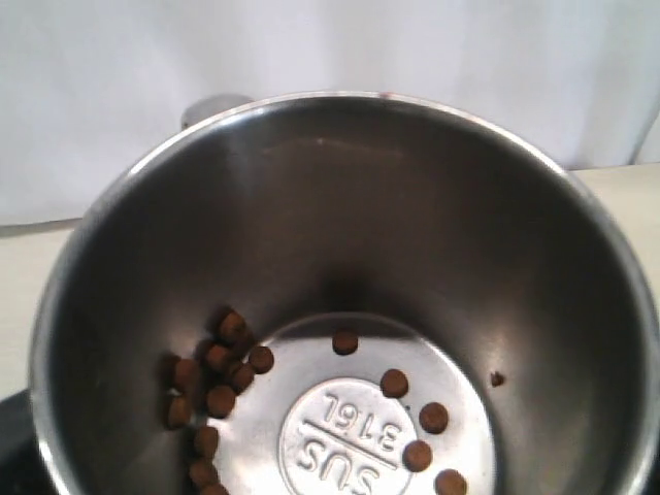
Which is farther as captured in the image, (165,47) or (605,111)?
(605,111)

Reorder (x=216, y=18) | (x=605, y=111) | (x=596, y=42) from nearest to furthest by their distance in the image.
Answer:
(x=216, y=18) < (x=596, y=42) < (x=605, y=111)

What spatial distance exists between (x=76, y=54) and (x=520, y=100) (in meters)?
0.420

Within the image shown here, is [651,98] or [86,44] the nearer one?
[86,44]

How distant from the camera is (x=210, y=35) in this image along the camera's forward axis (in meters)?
0.440

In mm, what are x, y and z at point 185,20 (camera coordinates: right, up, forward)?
(-120, 173, 428)

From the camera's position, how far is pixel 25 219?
0.555 m

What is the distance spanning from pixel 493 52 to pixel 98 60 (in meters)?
0.356

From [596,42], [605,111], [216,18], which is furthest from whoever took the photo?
[605,111]

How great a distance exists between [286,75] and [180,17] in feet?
0.336

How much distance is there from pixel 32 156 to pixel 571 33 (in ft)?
1.730

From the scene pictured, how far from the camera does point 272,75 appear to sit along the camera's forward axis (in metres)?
0.474

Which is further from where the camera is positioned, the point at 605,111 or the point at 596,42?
the point at 605,111

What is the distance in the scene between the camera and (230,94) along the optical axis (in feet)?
1.584

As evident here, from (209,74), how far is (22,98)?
0.547ft

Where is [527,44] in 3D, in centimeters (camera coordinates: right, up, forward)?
(18.6, 17.1, 48.0)

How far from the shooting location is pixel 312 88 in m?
0.489

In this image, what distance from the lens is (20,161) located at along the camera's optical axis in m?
0.505

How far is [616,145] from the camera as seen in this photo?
1.924ft

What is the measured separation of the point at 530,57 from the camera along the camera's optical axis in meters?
0.489

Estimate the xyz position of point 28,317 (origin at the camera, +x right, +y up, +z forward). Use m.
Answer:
(-0.278, -0.083, 0.476)

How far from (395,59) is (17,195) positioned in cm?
40.8

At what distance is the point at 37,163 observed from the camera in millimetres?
509
